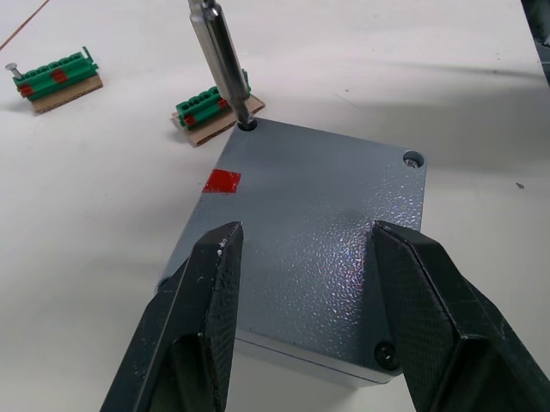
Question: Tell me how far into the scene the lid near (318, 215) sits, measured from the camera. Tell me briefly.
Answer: About 10.7 cm.

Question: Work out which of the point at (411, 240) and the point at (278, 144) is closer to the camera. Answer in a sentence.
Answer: It's the point at (411, 240).

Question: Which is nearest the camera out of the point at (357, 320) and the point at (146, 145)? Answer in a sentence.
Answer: The point at (357, 320) sits closer.

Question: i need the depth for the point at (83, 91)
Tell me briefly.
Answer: 22.2 cm, roughly.

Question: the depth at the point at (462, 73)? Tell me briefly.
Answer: Depth: 23.2 cm.

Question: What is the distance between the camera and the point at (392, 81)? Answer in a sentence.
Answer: The camera is 22.7 cm from the point at (392, 81).

